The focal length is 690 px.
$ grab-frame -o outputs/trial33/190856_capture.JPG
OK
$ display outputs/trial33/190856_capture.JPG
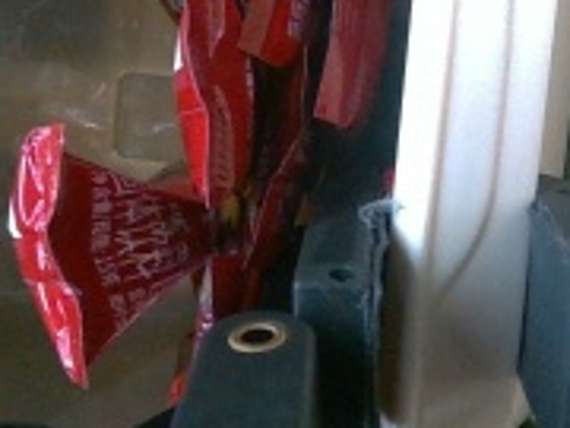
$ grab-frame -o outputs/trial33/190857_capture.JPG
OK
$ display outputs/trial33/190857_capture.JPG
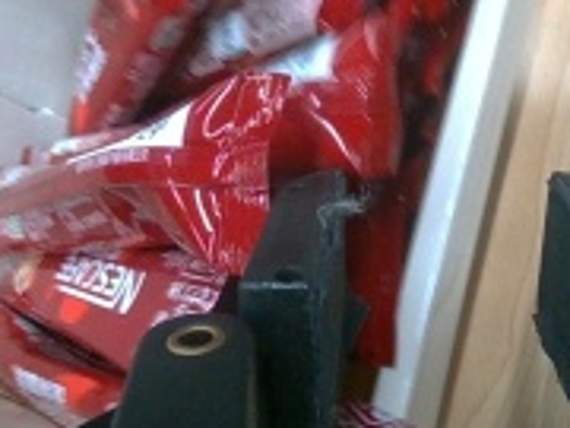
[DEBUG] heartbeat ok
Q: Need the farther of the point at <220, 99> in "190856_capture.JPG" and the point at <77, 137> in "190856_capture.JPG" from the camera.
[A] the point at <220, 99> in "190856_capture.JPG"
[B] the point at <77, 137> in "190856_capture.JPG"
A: [B] the point at <77, 137> in "190856_capture.JPG"
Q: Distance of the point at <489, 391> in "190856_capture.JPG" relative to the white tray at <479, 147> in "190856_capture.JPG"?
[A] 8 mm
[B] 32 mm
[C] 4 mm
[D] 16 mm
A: [B] 32 mm
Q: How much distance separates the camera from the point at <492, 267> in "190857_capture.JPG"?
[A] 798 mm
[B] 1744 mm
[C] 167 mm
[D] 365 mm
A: [C] 167 mm
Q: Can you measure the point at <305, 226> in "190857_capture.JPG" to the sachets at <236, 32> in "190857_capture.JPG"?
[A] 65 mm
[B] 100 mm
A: [A] 65 mm
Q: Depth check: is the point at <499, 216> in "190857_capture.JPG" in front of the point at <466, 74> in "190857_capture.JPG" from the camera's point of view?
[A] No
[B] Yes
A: [A] No
